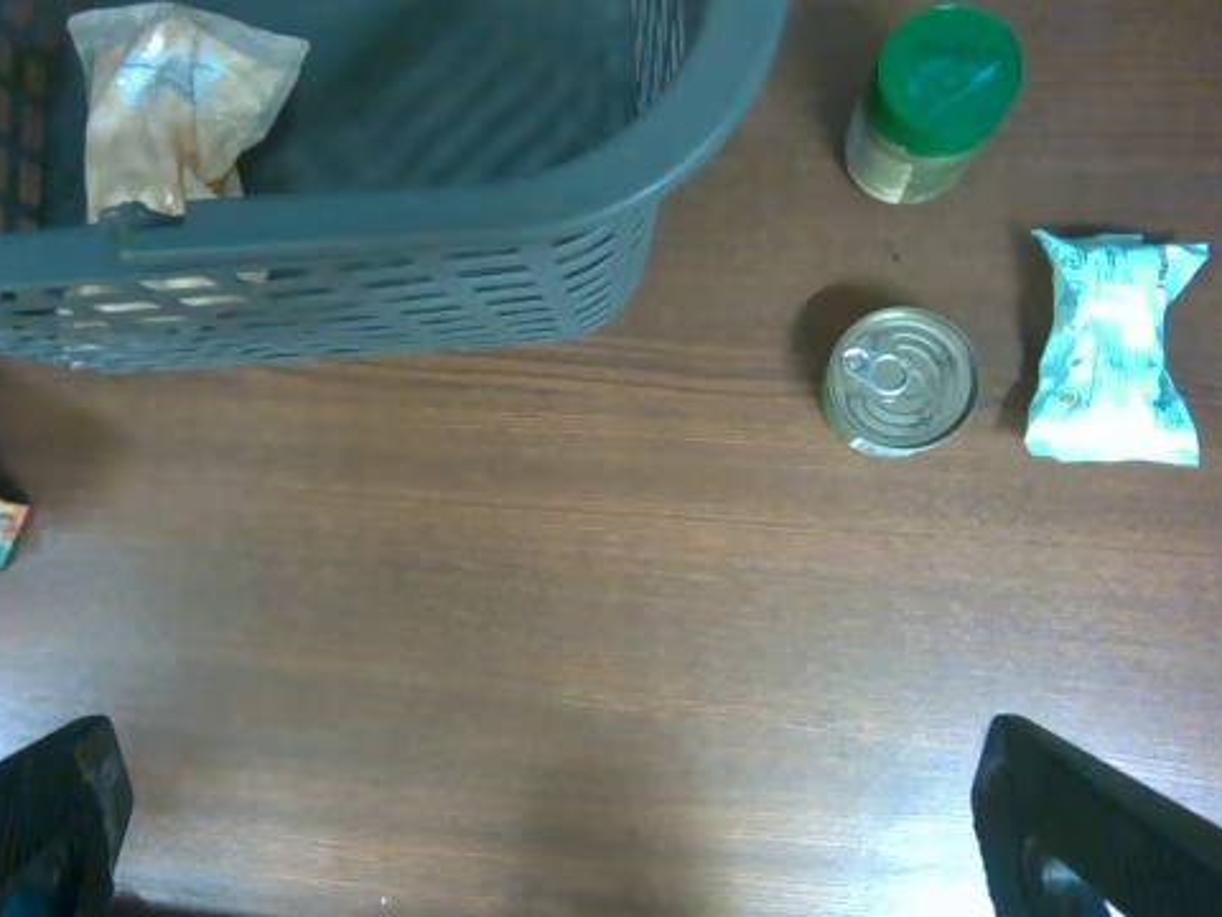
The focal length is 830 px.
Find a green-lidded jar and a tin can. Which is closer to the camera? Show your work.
Green-lidded jar: at (945, 85), depth ≈ 38.9 cm
Tin can: at (899, 383), depth ≈ 42.9 cm
Depths: 38.9 < 42.9
Closer: green-lidded jar
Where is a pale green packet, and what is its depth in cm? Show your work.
Position in the image: (1108, 416)
Edge pixels: (1110, 459), (1121, 235)
Size in pixels = √((1121 − 1110)² + (459 − 235)²) = 224 px
True size ≈ 11.6 cm
Distance = focal length × true size / size in pixels = 830 × 11.6 / 224 = 43.0 cm
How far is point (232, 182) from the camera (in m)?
0.49
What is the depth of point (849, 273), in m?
0.47
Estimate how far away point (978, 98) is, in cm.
38.6
